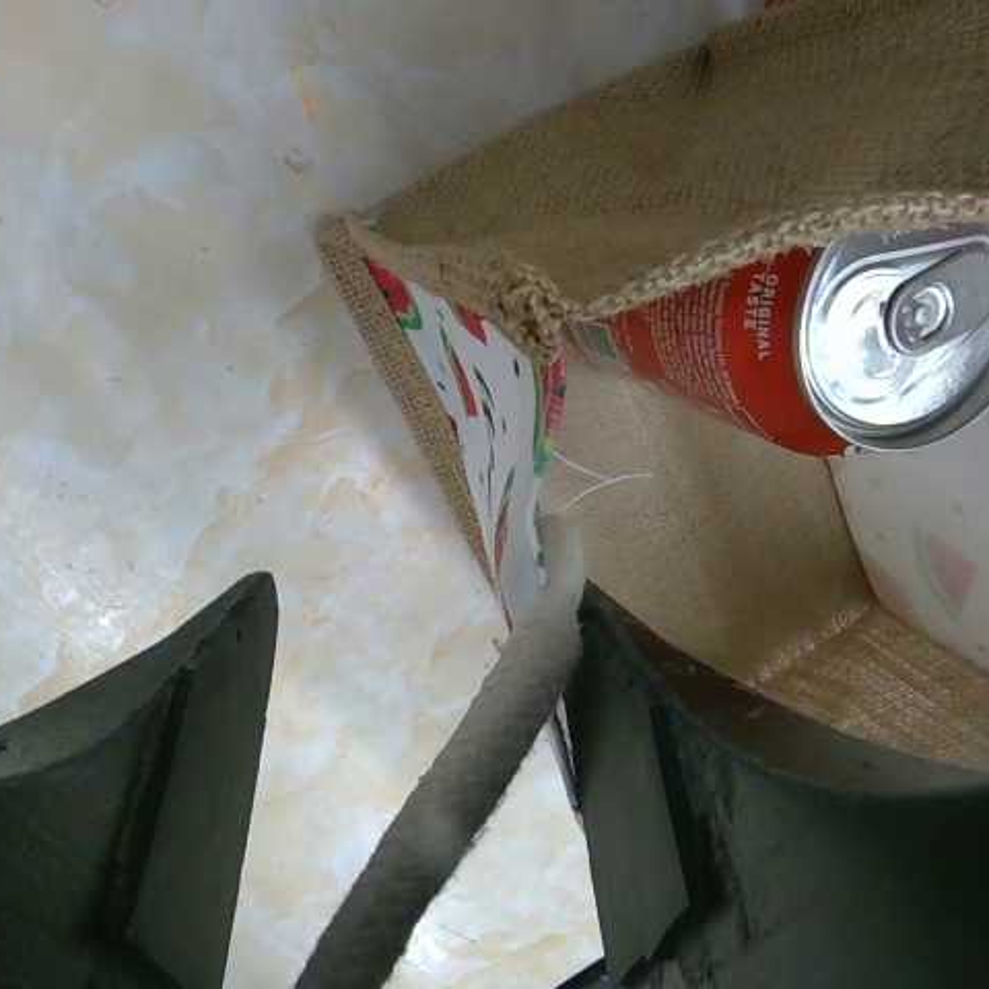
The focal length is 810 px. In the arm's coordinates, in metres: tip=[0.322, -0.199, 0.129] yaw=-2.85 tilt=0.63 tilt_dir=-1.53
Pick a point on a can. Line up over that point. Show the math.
Can: at (876, 340)
Where the gripper would land: (417, 599)
Offset right in the image ~ 0.085 m
Offset up in the image ~ 0.046 m
Image right, in the arm's axes = (cos(yaw), sin(yaw)) = (cos(-2.85), sin(-2.85)) = (-0.958, -0.287)
Image up, in the arm's axes = (-sin(yaw), cos(yaw)) = (0.287, -0.958)
Move = offset right * image right + offset up * image up = 0.085 * (-0.958, -0.287) + 0.046 * (0.287, -0.958) = (-0.068, -0.068) m
New position = tip + move = (0.322, -0.199) + (-0.068, -0.068) = (0.254, -0.267) m
Distance to move = sqrt((-0.068)**2 + (-0.068)**2) = 0.096 m
Lined up to begin with (within 0.02 m)? 0.096 >= 0.02, so no
